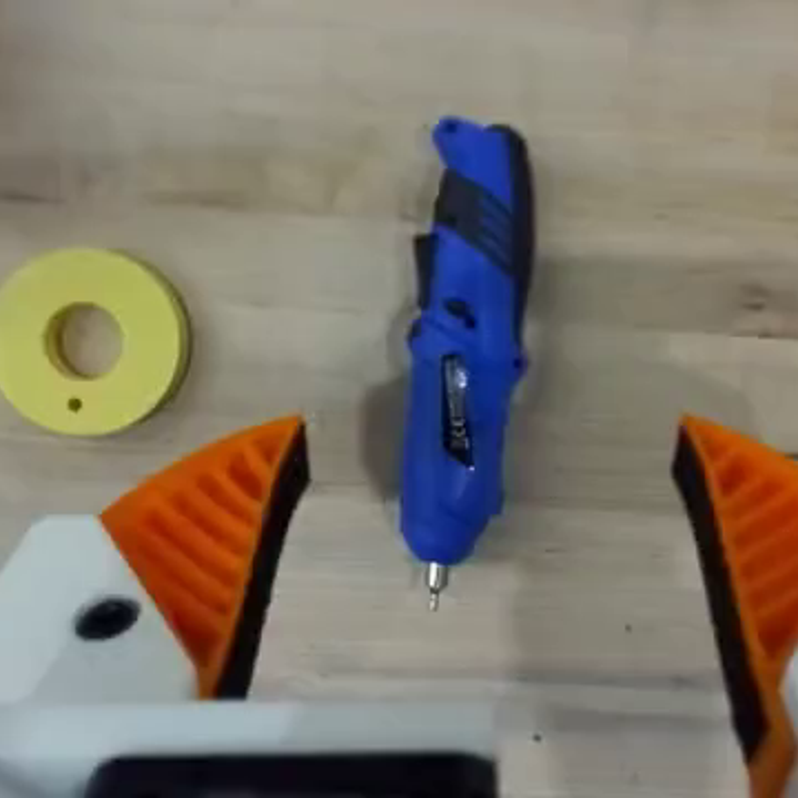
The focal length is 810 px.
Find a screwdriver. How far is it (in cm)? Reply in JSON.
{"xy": [468, 353], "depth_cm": 36.2}
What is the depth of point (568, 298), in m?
0.404
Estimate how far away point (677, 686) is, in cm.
41.2
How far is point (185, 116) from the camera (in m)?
0.395
